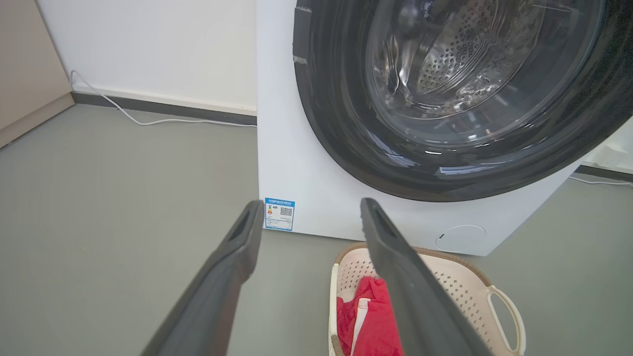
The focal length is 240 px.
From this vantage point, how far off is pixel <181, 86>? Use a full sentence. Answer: From the look of it, pixel <181, 86> is 105.7 cm from the camera.
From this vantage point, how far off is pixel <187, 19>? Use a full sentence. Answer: From the look of it, pixel <187, 19> is 87.8 cm from the camera.
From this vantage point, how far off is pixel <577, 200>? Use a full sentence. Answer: From the look of it, pixel <577, 200> is 86.8 cm from the camera.
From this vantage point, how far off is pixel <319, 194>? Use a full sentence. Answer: From the look of it, pixel <319, 194> is 50.4 cm from the camera.
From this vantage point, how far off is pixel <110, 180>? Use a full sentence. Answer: From the look of it, pixel <110, 180> is 74.0 cm from the camera.
